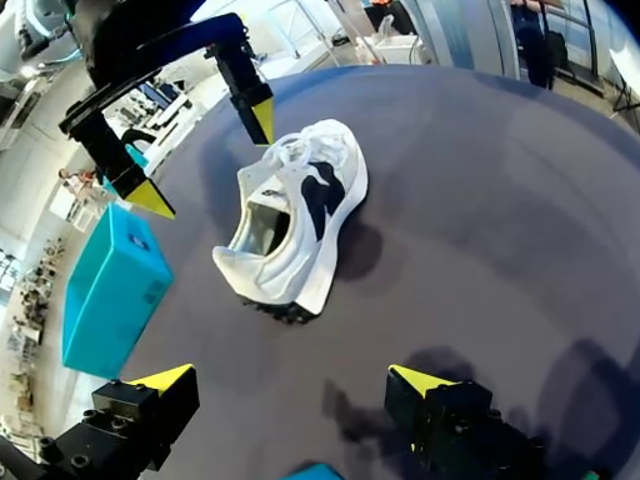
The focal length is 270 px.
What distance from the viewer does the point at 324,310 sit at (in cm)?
27.9

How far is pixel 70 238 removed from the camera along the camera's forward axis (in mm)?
4224

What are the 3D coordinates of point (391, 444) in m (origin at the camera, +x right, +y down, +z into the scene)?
(0.070, 0.176, 0.175)

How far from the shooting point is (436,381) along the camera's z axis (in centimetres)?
8.3

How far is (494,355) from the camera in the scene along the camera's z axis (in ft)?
0.589

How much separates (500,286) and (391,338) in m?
0.119

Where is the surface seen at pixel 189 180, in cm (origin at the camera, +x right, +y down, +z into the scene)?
(-34.8, -17.0, 64.4)

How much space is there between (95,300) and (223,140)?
52.7 centimetres

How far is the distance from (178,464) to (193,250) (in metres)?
0.379

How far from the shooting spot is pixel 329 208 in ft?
0.958

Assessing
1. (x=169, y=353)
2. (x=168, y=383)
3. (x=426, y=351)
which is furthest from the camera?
(x=169, y=353)

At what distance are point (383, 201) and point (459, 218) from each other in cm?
9.6

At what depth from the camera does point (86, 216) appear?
417.7 cm

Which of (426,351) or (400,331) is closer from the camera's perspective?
(426,351)

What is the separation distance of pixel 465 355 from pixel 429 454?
16.8cm

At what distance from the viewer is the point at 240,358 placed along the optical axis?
0.956 feet

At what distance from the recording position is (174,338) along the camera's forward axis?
0.364 metres

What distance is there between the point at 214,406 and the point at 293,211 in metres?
0.261

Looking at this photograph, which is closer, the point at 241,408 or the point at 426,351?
the point at 426,351

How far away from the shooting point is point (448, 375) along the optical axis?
7.49 inches

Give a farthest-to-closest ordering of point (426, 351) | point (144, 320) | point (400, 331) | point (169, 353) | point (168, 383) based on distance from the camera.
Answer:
point (144, 320) → point (169, 353) → point (400, 331) → point (426, 351) → point (168, 383)

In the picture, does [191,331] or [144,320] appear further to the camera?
[144,320]

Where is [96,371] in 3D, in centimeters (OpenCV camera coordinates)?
(-46.2, 26.3, 35.1)
